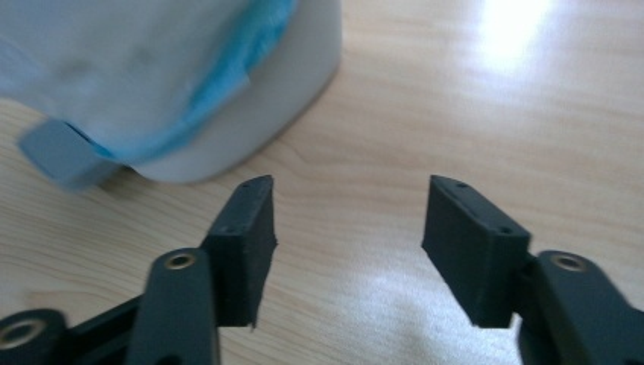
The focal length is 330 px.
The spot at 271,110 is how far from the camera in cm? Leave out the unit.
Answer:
18.7
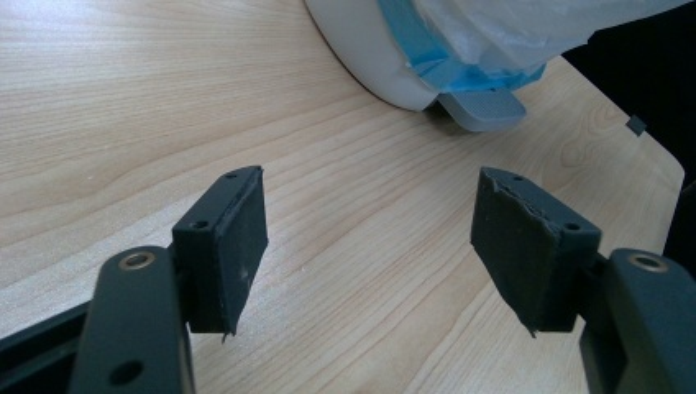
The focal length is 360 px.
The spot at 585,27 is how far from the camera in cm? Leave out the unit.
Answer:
18.8
